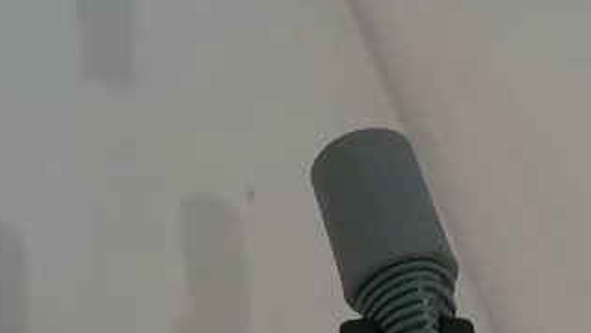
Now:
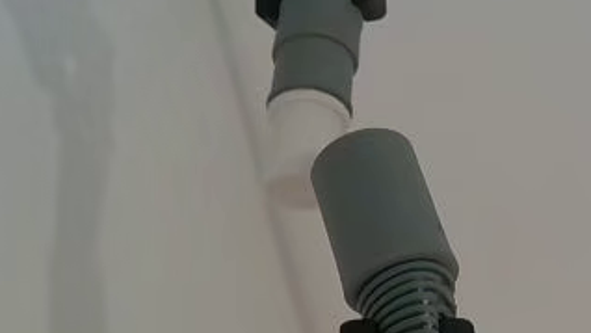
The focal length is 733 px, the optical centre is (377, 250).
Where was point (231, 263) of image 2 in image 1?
[282, 57]
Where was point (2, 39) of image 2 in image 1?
out of view
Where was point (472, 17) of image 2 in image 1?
out of view
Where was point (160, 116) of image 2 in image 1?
out of view
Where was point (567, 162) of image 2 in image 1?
out of view
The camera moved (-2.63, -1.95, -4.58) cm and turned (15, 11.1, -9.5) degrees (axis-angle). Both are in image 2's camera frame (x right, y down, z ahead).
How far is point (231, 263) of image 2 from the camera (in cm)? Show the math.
Match in image 1: (282, 57)
Lens distortion: small
With the camera's turn undone = (282, 57) rotated by (-15, -11.1, 9.5) degrees = (156, 224)
Disparity in x = 156 - 231 = -75 px
Pixels from centre = 156 - 377 = -221 px
Depth = (focal length * move right - pixels from centre * move ahead) / disparity = (733 * (-2.63) - (-221) * (-4.58)) / (-75) = (-1927.79 - 1012.18) / (-75) = -2939.97 / (-75) = 39.2 cm
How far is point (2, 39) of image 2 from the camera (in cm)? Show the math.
Match in image 1: out of view, so can't triangulate
Depth ≈ 34.2 cm
